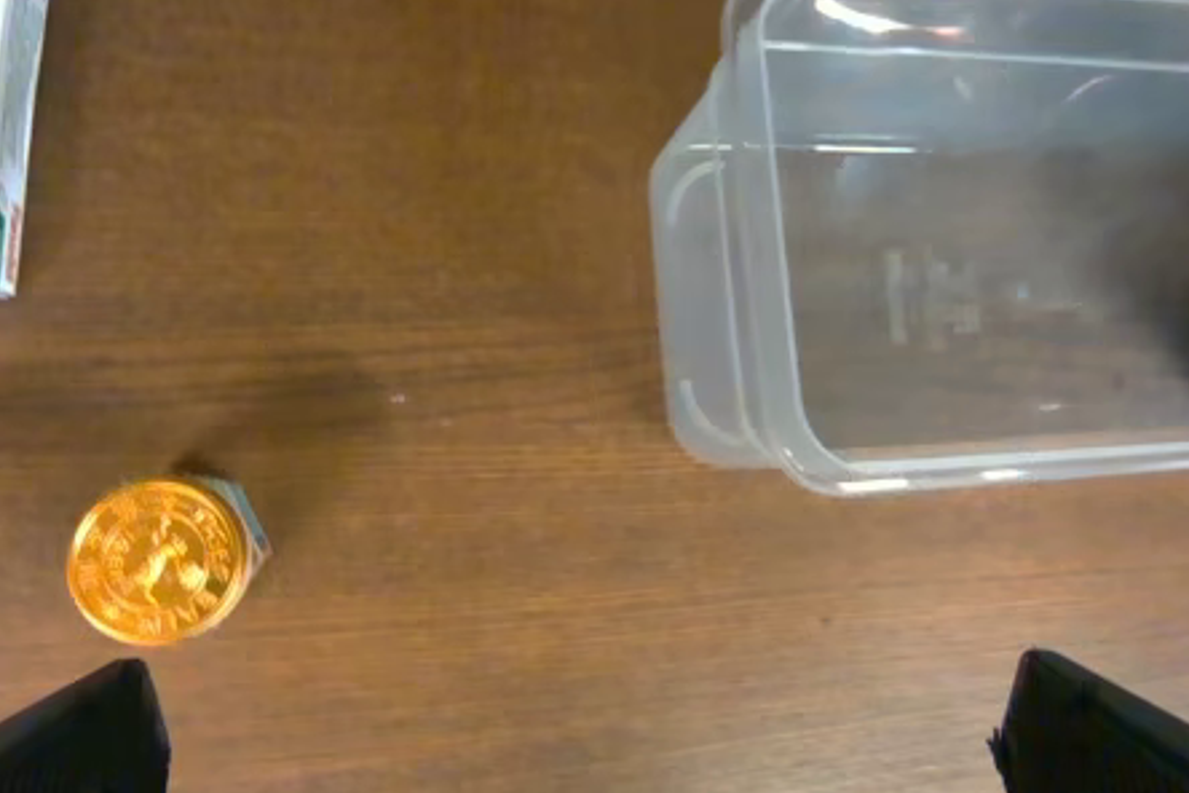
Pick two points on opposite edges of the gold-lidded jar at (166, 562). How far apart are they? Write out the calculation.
True span ≈ 4.0 cm
Endpoints: (127, 482), (202, 633)
Span in the image = √((202 − 127)² + (633 − 482)²) = 169 px
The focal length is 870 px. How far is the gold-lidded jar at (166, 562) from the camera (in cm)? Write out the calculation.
Depth = focal length × true span / span in the image = 870 × 4.0 / 169 = 20.6 cm
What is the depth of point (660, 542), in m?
0.288
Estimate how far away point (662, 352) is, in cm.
29.5
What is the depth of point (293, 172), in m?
0.272
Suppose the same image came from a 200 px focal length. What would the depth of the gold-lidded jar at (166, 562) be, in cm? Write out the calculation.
Depth = focal length × true span / span in the image = 200 × 4.0 / 169 = 4.7 cm
